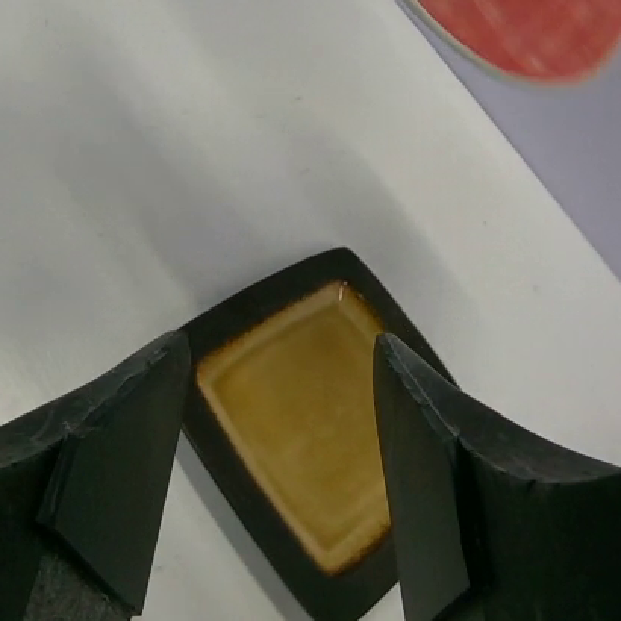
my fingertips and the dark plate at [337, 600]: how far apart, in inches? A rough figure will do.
Around 9 in.
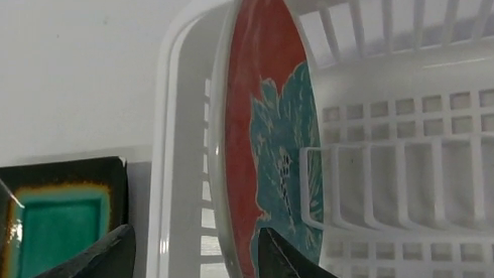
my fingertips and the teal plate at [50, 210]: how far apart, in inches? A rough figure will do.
Around 14 in.
